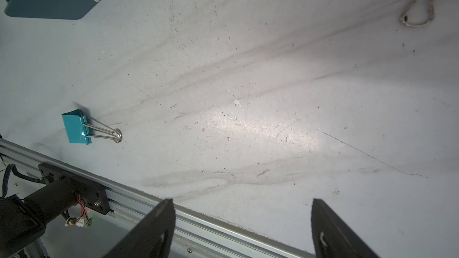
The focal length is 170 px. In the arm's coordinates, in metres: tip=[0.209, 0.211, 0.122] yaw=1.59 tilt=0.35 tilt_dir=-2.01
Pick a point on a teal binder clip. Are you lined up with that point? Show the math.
Teal binder clip: at (76, 126)
Where the gripper would land: (275, 128)
Gap right in the image ≈ -0.319 m
Gap up in the image ≈ -0.035 m
Image right, in the arm's axes = (cos(yaw), sin(yaw)) = (cos(1.59), sin(1.59)) = (-0.019, 1.000)
Image up, in the arm's axes = (-sin(yaw), cos(yaw)) = (-1.000, -0.019)
Move = gap right · image right + gap up · image up = -0.319 · (-0.019, 1.000) + (-0.035) · (-1.000, -0.019) = (0.041, -0.318) m
Goal = tip + move = (0.209, 0.211) + (0.041, -0.318) = (0.250, -0.107) m
Distance to move = √(0.041² + (-0.318)²) = 0.321 m
Lined up (within 0.02 m)? 0.321 ≥ 0.02, so no
